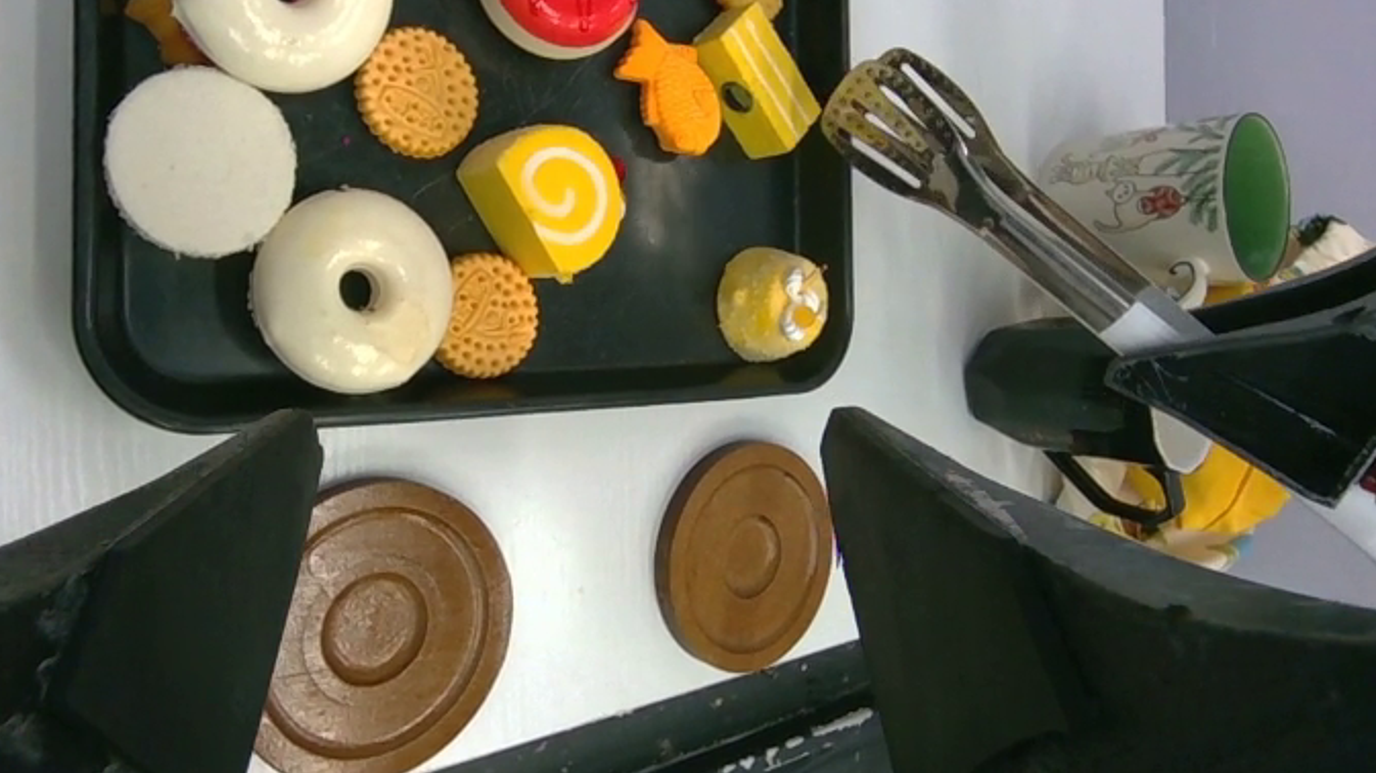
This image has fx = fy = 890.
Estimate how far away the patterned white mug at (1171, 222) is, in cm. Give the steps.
Actual size ≈ 9.2 cm
Endpoints: (1156, 129), (1180, 276)
Size in pixels = √((1180 − 1156)² + (276 − 129)²) = 149 px
Depth = focal length × actual size ÷ size in pixels = 890 × 9.2 ÷ 149 = 55.0 cm
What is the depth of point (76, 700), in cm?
7.6
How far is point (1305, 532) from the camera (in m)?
0.696
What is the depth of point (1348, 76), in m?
0.672
